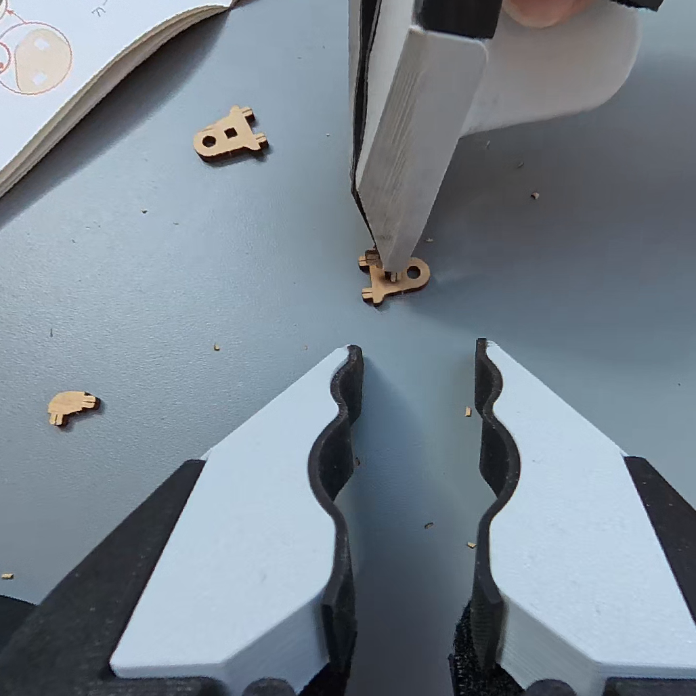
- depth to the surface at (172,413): 15.7 cm.
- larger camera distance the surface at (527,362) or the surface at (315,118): The surface at (315,118).
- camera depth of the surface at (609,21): 11.3 cm.
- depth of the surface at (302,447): 9.8 cm.
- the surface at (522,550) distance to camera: 7.2 cm.
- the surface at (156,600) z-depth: 7.2 cm.
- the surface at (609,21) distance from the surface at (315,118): 9.2 cm.
